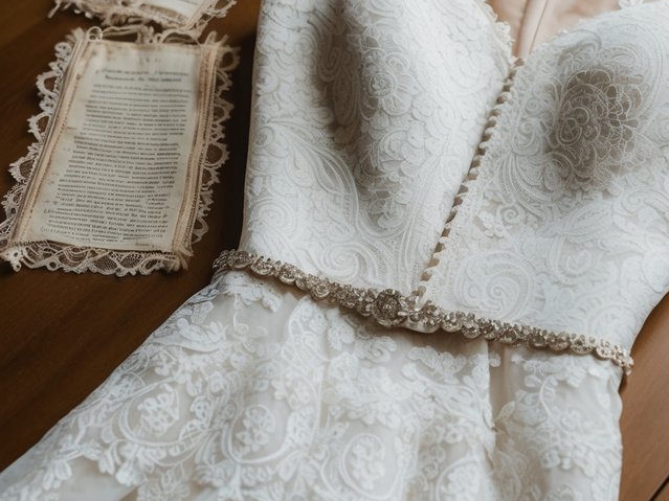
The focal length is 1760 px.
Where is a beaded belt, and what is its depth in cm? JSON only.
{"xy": [417, 311], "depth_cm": 138.5}
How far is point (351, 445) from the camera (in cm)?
132.0
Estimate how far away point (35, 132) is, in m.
1.542
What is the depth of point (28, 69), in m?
1.599
